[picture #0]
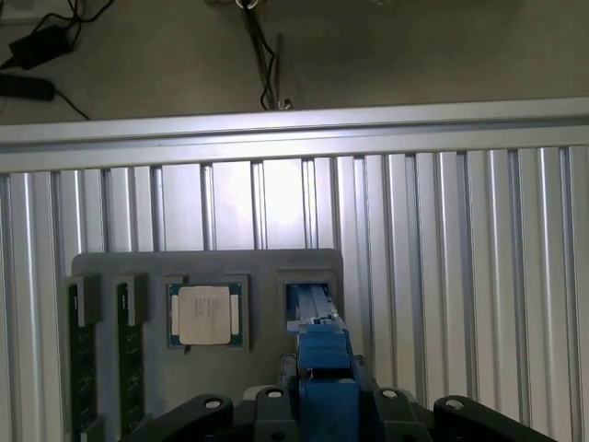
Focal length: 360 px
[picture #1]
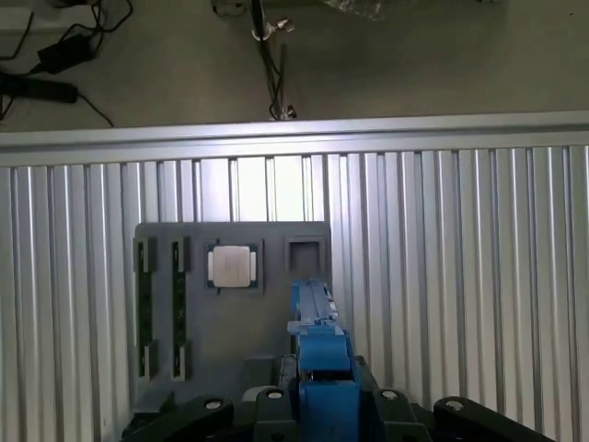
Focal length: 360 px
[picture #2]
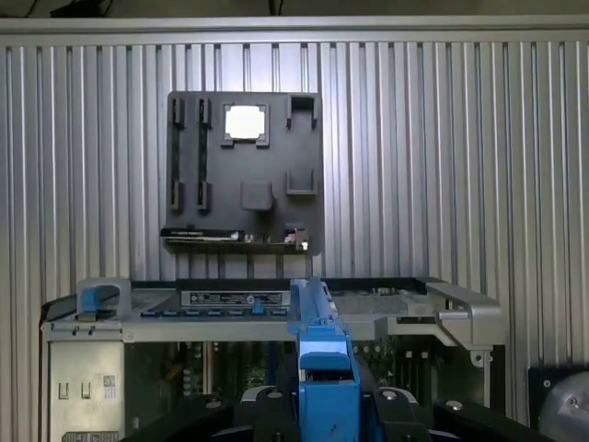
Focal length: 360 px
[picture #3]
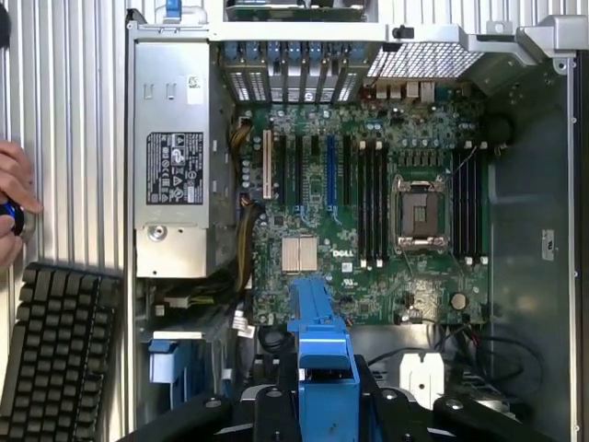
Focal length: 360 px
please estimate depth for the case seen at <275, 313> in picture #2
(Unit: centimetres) It's about 35.4 centimetres away.
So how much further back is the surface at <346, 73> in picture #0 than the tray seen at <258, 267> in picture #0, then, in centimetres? by 85.0 centimetres
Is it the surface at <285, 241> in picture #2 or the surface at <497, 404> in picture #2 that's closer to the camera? The surface at <497, 404> in picture #2 is closest.
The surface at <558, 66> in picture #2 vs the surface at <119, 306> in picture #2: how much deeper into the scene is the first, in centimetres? It's 16.0 centimetres farther away.
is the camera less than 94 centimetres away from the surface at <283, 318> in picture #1 yes
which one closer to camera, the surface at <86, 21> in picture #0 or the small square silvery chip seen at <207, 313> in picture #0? I'd say the small square silvery chip seen at <207, 313> in picture #0.
